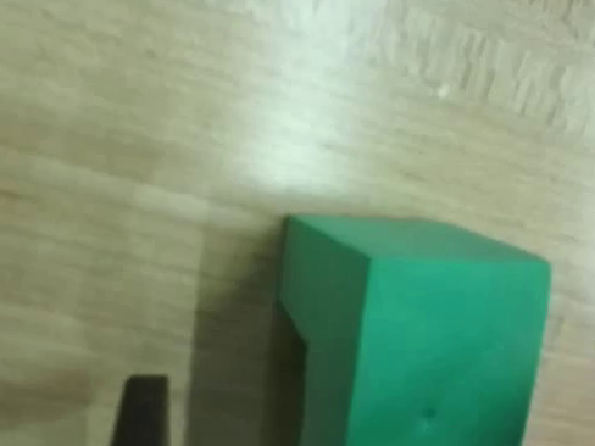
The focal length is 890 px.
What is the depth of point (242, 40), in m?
0.165
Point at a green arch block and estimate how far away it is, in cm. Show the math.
Pixel: (439, 407)
Edges: (301, 414), (521, 439)
Size in the image = √((521 − 301)² + (439 − 414)²) = 221 px
Actual size ≈ 3.9 cm
Distance from the camera = focal length × actual size / size in the image = 890 × 3.9 / 221 = 15.7 cm
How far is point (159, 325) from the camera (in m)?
0.177
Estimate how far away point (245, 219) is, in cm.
17.6
